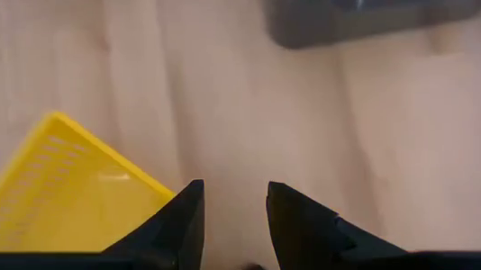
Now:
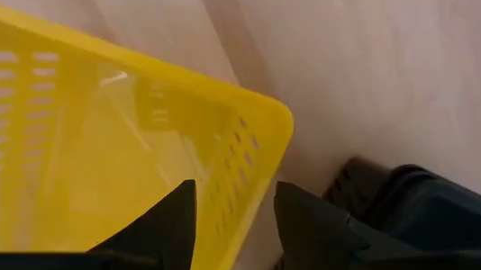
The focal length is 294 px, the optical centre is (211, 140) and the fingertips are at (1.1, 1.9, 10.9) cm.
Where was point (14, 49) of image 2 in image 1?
[67, 140]
